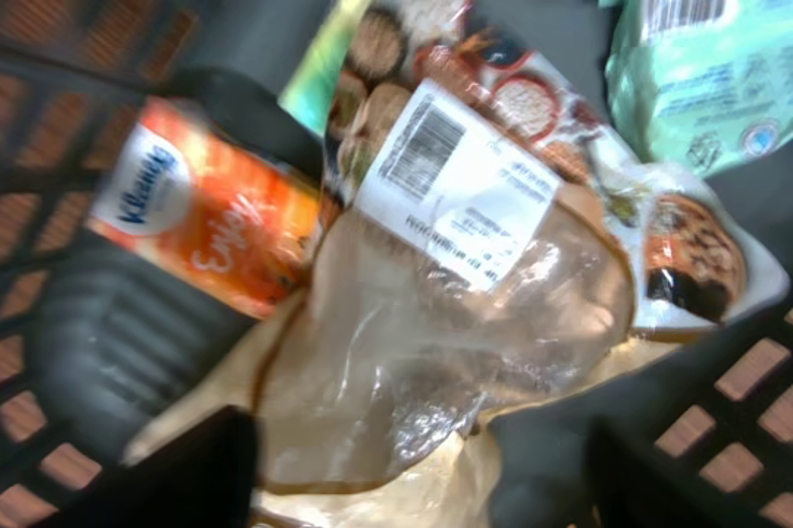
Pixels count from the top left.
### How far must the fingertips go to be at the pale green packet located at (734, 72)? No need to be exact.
The gap is 15 cm.

